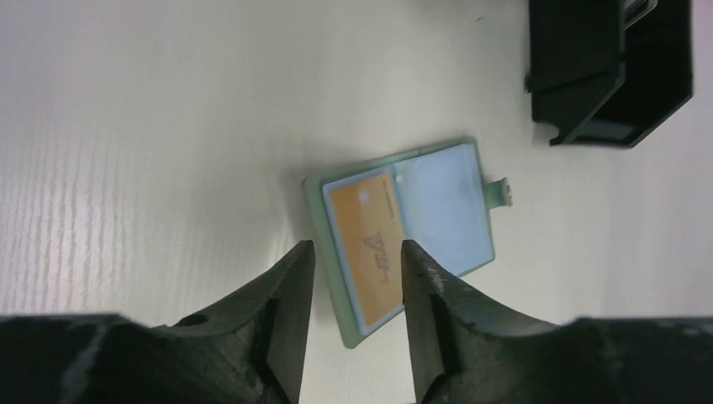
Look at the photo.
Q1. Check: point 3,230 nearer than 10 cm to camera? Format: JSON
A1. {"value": false}

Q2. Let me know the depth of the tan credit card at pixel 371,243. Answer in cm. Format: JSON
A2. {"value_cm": 23.1}

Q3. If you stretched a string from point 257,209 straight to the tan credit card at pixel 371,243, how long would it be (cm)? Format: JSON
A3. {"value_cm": 7.3}

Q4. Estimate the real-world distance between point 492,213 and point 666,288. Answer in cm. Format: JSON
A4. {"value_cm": 33.2}

